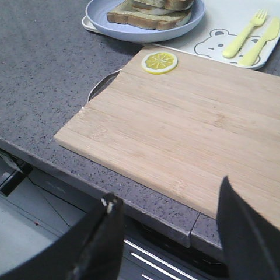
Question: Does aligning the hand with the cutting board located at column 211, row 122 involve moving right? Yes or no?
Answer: yes

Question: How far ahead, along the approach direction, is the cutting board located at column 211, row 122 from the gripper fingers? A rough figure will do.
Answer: Something like 10in.

